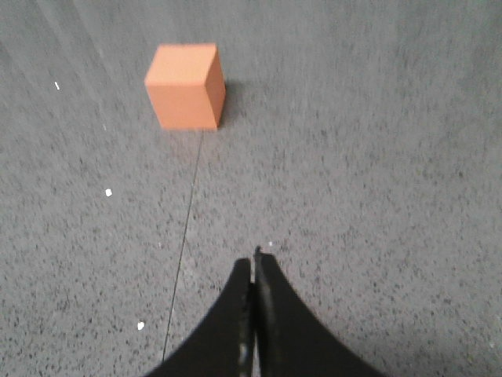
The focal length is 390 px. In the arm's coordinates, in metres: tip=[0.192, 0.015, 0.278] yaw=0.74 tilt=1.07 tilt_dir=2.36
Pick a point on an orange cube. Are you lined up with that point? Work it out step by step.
Orange cube: pixel (183, 80)
Where the gripper would land if lowered straight down: below the image
Offset right in the image ≈ -0.072 m
Offset up in the image ≈ 0.247 m
Image right, in the arm's axes = (cos(yaw), sin(yaw)) = (cos(0.74), sin(0.74)) = (0.738, 0.674)
Image up, in the arm's axes = (-sin(yaw), cos(yaw)) = (-0.674, 0.738)
Move = offset right × image right + offset up × image up = -0.072 × (0.738, 0.674) + 0.247 × (-0.674, 0.738) = (-0.220, 0.134) m
New position = tip + move = (0.192, 0.015) + (-0.220, 0.134) = (-0.028, 0.149) m
Distance to move = √((-0.220)² + 0.134²) = 0.258 m
Lined up (within 0.02 m)? 0.258 ≥ 0.02, so no
